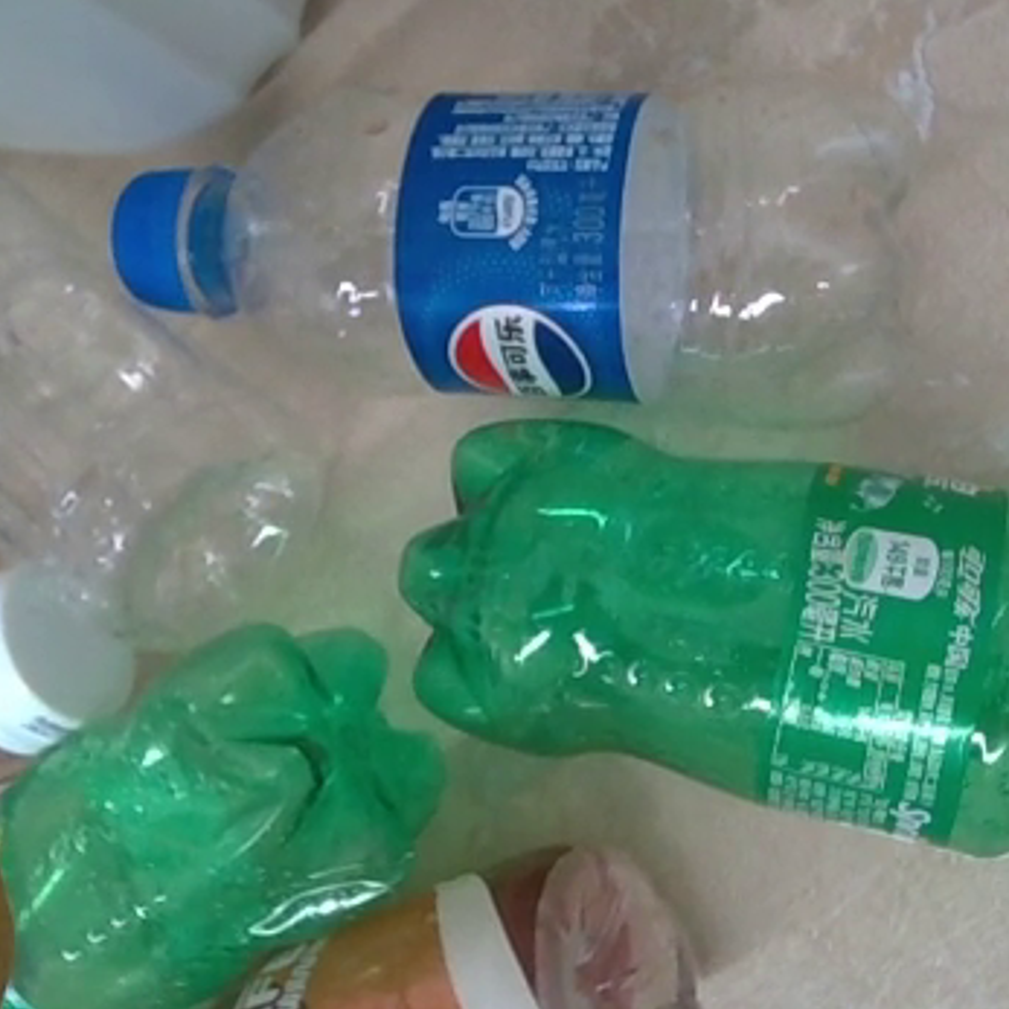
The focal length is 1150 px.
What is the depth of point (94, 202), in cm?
27.7
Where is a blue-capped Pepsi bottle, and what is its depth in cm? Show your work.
Location: (530, 245)
Edge pixels: (496, 394), (520, 95)
Apparent size = √((520 − 496)² + (394 − 95)²) = 300 px
Physical size ≈ 5.4 cm
Depth = focal length × physical size / apparent size = 1150 × 5.4 / 300 = 20.7 cm
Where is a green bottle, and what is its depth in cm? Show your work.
Location: (931, 661)
Edge pixels: (875, 827), (954, 485)
Apparent size = √((954 − 875)² + (827 − 485)²) = 351 px
Physical size ≈ 5.6 cm
Depth = focal length × physical size / apparent size = 1150 × 5.6 / 351 = 18.3 cm
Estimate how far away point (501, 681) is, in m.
0.200
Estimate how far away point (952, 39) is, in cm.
22.9
